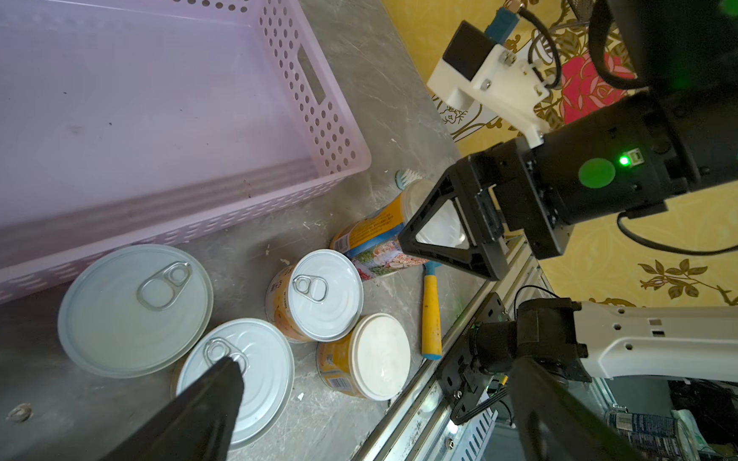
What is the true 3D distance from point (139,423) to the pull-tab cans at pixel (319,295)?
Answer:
149 mm
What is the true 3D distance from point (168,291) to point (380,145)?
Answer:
346 mm
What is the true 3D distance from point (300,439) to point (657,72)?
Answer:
340 mm
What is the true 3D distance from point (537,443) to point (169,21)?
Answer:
442 mm
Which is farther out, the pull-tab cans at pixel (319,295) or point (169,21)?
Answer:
point (169,21)
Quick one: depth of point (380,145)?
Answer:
453 mm
